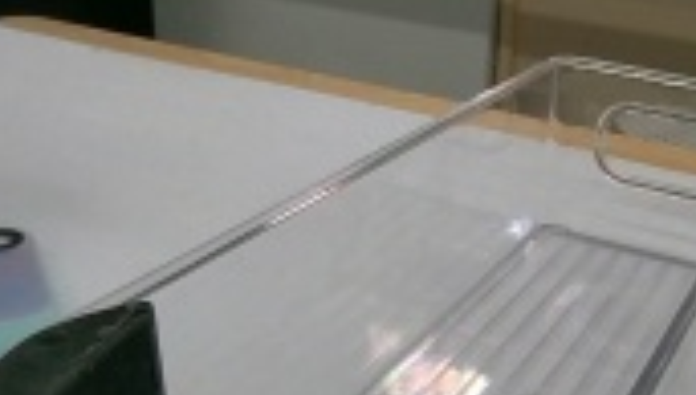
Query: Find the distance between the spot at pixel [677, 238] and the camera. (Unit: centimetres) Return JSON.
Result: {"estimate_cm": 34}
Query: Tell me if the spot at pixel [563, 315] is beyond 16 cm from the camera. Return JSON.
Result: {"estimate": true}
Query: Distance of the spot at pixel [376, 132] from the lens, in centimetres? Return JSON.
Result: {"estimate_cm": 48}
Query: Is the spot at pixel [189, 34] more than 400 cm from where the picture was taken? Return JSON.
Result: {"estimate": false}
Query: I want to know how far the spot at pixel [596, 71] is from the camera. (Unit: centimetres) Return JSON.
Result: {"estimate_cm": 32}
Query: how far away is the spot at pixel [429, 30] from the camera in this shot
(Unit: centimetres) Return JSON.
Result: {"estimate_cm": 163}
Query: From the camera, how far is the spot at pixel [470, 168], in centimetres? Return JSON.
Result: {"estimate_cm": 30}
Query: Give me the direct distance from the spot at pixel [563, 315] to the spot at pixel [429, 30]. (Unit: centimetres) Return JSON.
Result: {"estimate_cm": 137}
